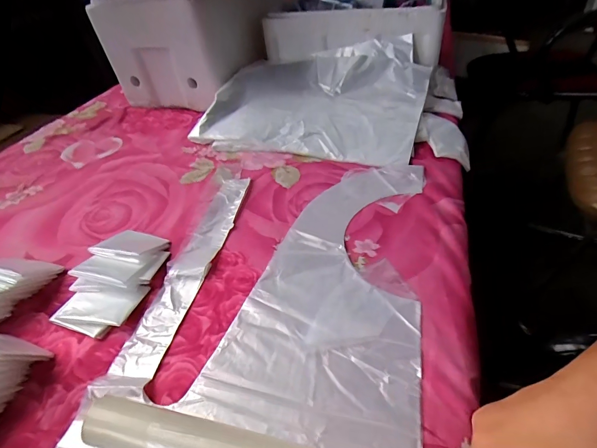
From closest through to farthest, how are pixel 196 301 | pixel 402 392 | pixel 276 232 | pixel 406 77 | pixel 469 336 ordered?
pixel 402 392
pixel 469 336
pixel 196 301
pixel 276 232
pixel 406 77

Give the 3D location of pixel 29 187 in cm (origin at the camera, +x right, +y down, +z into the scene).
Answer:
(-48.3, -6.5, 62.4)

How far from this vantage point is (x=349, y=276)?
414mm

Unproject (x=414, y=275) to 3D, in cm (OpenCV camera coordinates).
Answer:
(13.6, 6.0, 40.5)

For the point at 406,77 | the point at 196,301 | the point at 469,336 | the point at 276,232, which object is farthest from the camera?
the point at 406,77

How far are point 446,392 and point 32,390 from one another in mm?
400

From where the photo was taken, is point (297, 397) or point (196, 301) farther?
point (196, 301)

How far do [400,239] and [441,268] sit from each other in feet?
0.212

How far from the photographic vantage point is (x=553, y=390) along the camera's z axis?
9.38 inches

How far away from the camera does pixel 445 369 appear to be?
0.324m

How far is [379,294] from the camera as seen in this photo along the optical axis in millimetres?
390

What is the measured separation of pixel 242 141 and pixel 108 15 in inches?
14.34

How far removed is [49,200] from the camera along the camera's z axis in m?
0.590

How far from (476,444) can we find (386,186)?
0.354 meters

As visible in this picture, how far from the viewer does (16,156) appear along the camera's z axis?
706 mm

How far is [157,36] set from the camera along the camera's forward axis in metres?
0.693

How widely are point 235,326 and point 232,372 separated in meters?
0.052

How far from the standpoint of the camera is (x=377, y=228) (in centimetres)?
47.0

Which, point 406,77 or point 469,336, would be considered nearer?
point 469,336

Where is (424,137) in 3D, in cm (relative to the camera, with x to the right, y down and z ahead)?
(22.5, -15.4, 62.0)

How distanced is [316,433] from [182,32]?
71.3cm

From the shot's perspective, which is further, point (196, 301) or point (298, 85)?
point (298, 85)

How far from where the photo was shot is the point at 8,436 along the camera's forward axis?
31.4 centimetres
